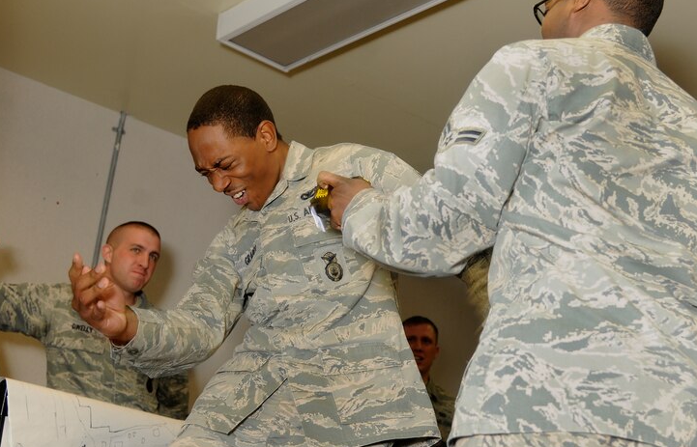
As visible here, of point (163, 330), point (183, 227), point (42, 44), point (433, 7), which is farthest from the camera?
point (183, 227)

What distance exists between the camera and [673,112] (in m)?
1.46

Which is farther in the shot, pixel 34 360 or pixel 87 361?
pixel 34 360

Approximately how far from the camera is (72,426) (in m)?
2.13

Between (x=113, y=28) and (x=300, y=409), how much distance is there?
8.59ft

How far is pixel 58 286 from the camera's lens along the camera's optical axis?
3938 millimetres

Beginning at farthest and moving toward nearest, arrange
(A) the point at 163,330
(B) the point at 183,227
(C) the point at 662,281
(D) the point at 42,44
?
(B) the point at 183,227 > (D) the point at 42,44 > (A) the point at 163,330 > (C) the point at 662,281

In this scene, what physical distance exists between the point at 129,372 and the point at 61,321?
0.36m

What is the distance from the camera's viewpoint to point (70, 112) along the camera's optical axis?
187 inches

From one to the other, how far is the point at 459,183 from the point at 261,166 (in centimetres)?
109

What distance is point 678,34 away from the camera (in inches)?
146

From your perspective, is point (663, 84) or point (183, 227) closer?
point (663, 84)

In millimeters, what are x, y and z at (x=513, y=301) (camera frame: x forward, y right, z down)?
(1299, 246, 117)

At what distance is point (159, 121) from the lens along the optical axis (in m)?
5.05

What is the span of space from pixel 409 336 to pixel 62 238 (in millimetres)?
2162

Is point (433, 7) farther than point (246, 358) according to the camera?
Yes

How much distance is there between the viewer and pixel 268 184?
93.3 inches

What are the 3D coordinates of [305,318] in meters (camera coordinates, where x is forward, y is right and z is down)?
(2.10, -0.10, 0.23)

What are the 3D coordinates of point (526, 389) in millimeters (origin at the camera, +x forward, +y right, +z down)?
(1224, 249, 233)

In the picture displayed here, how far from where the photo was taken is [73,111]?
4.76 metres

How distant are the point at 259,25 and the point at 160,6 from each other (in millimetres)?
476

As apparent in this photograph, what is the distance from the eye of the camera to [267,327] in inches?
85.1

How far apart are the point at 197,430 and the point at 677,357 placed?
1.18 metres
